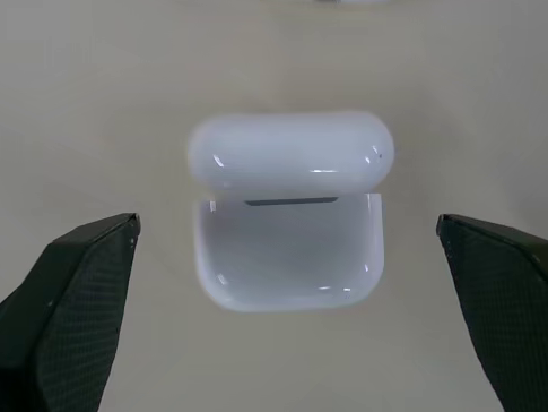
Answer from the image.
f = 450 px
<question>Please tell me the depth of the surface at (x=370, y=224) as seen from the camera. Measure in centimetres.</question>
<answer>about 11.3 centimetres</answer>
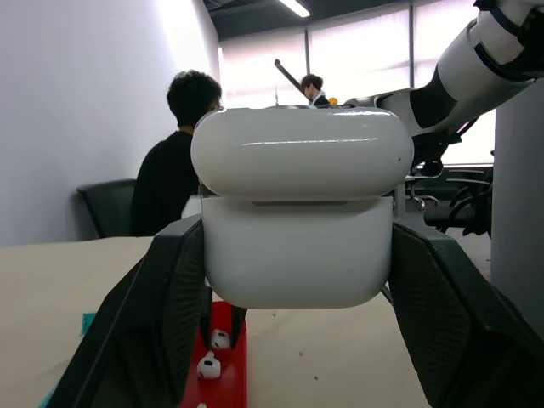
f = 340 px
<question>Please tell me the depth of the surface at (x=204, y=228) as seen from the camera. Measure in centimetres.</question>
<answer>about 9.0 centimetres</answer>
